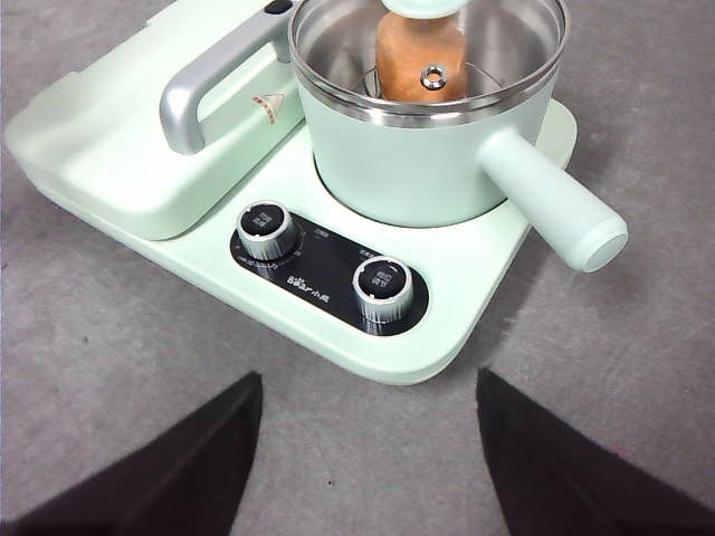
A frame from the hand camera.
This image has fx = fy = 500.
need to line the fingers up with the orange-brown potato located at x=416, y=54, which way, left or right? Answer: That's right.
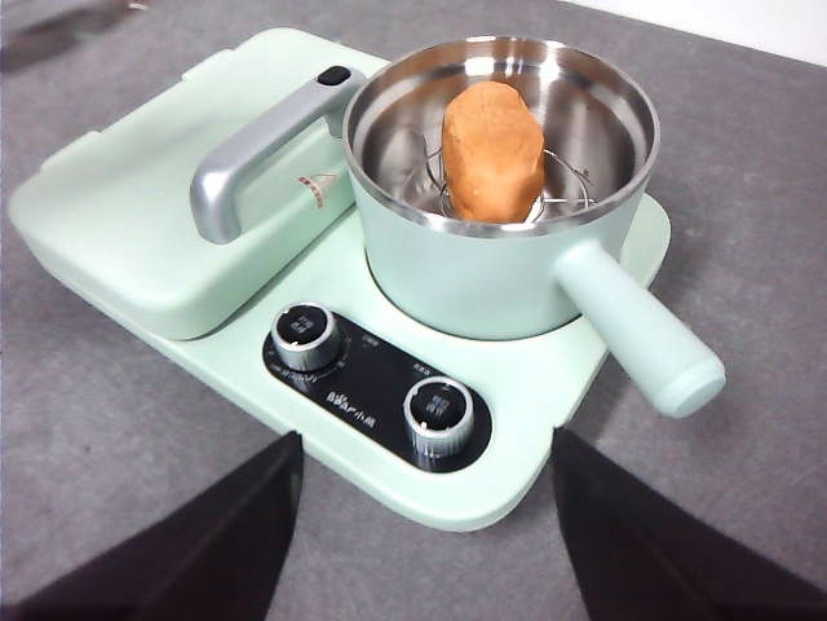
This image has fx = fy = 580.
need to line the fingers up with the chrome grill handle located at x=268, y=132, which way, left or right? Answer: That's left.
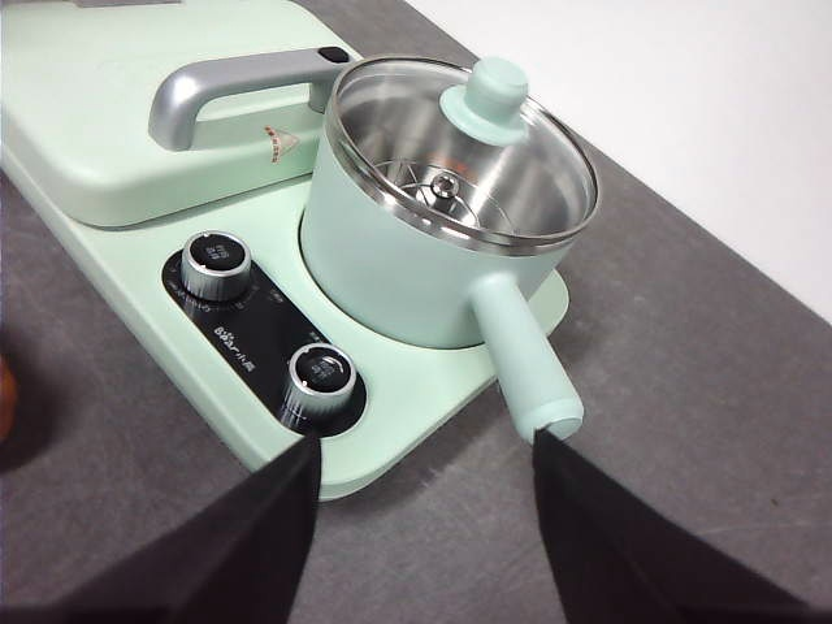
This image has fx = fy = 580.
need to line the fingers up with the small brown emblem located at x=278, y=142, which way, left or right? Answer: That's left.
